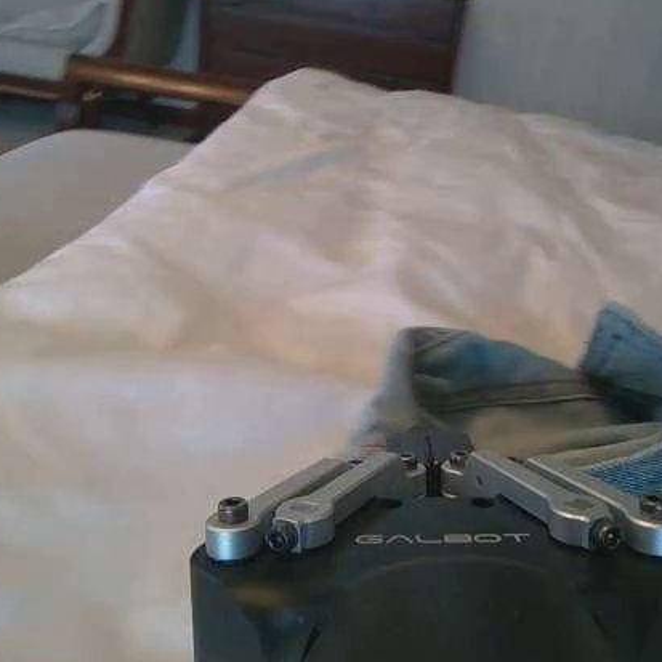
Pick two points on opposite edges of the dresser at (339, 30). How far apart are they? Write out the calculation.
Real size ~ 113.3 cm
Edges: (201, 8), (457, 50)
Size in pixels = sqrt((457 - 201)**2 + (50 - 8)**2) = 259 px
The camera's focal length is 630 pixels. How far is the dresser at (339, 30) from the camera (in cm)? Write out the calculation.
Distance from the camera = focal length * real size / size in pixels = 630 * 113.3 / 259 = 275.6 cm
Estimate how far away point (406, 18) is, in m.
2.77
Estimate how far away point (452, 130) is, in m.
1.08
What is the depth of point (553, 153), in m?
1.10
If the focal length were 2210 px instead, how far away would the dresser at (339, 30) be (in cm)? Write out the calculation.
Distance from the camera = focal length * real size / size in pixels = 2210 * 113.3 / 259 = 966.8 cm
